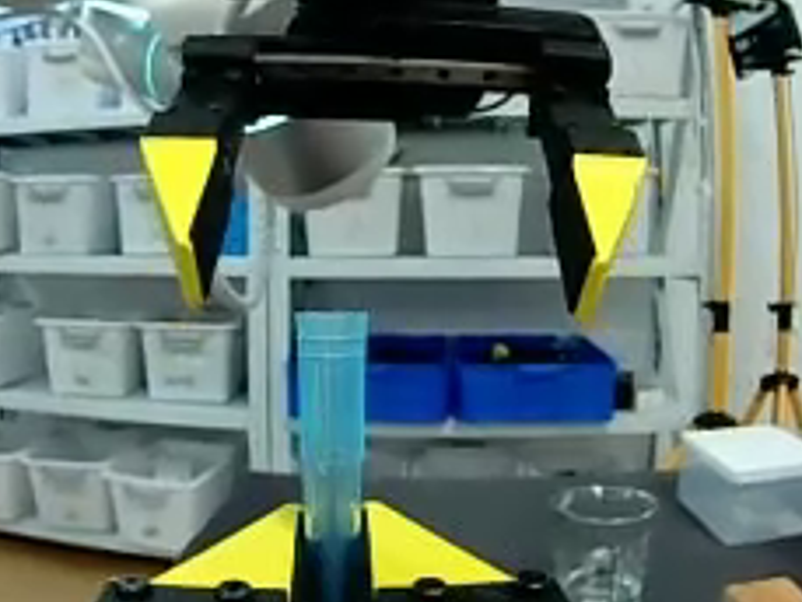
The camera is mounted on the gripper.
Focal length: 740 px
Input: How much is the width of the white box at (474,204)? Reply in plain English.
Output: The width of the white box at (474,204) is 0.25 metres.
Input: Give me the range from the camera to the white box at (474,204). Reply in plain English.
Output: In camera coordinates, the white box at (474,204) has a depth of 1.87 metres.
